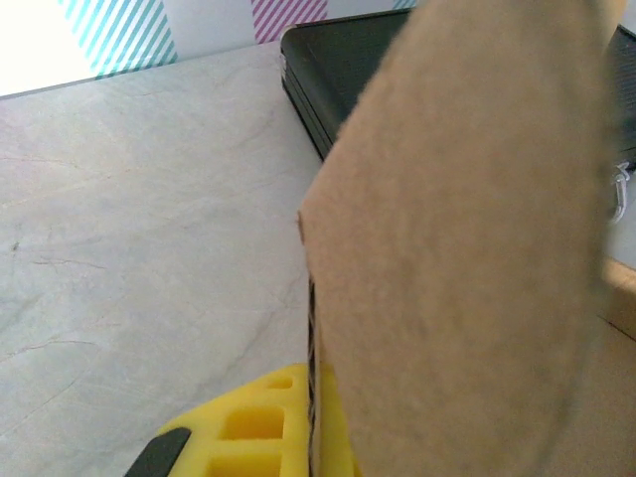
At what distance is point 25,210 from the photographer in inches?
11.61

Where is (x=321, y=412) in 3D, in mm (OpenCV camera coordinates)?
(2, 30, 68)

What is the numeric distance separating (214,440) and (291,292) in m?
0.198

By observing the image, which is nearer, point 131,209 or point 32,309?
point 32,309

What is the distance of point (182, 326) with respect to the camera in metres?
0.244

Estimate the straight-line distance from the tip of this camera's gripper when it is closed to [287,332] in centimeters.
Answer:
15.3

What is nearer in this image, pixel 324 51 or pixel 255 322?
pixel 255 322

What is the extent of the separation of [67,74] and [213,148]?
18.6 cm

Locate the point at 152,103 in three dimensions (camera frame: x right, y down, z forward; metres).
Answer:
(-0.153, -0.130, 0.372)

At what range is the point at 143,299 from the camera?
25.4cm

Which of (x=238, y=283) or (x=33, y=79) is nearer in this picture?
(x=238, y=283)

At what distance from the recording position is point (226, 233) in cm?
28.6

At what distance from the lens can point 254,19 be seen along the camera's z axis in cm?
41.9

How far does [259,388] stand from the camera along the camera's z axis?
78mm

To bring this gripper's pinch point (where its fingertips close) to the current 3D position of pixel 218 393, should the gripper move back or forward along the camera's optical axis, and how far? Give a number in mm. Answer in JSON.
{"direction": "forward", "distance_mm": 129}

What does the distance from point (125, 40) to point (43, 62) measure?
0.079 metres

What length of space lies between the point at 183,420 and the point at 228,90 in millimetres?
370

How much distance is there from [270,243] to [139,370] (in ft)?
0.380

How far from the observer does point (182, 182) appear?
0.314m

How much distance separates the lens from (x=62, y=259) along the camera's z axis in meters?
0.270

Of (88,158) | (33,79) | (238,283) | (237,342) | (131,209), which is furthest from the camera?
(33,79)

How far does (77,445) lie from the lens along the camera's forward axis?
0.205 m

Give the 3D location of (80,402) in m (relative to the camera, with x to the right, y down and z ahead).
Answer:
(-0.130, 0.092, 0.217)

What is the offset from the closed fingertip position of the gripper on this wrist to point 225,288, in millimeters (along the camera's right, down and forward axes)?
(-59, -3, 168)

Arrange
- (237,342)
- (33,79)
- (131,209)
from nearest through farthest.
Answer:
(237,342) < (131,209) < (33,79)

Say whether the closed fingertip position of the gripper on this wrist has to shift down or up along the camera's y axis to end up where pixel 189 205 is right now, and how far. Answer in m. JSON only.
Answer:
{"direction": "up", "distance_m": 0.062}
